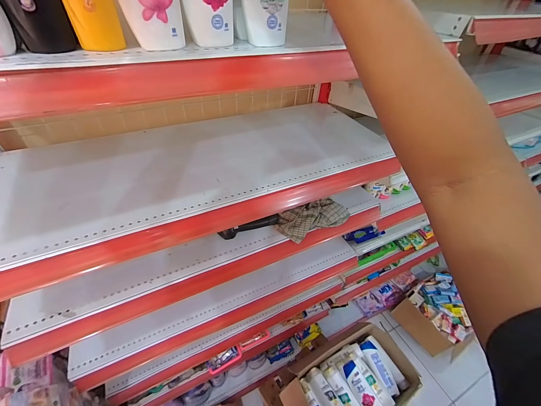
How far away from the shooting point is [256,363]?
1.24 metres

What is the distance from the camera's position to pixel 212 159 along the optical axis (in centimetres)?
55.1

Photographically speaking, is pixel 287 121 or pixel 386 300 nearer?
pixel 287 121

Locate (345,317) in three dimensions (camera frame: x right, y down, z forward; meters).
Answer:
(0.456, 0.694, 1.505)

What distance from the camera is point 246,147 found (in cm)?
59.4

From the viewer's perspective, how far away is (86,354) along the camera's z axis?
24.86 inches

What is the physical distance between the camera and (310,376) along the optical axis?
0.85m

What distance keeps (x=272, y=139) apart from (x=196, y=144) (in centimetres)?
19.0

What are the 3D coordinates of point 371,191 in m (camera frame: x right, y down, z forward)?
(0.320, -0.036, 0.786)

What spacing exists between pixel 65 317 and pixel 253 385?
3.559 feet

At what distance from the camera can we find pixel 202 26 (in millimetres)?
291

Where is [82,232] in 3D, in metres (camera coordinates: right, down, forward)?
(-0.292, 0.046, 0.387)

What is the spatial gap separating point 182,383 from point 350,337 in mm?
660

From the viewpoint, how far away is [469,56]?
3.641 ft

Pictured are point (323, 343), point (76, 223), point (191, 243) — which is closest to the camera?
point (76, 223)

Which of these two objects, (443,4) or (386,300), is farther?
(386,300)

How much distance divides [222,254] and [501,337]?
49.6cm

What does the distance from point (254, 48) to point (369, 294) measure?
1.56 metres

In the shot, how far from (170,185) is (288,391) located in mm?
756

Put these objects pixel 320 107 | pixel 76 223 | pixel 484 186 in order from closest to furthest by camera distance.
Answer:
pixel 484 186
pixel 76 223
pixel 320 107

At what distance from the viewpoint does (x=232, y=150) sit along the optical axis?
58.0 centimetres

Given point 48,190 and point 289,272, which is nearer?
point 48,190

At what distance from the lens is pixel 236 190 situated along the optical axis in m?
0.48
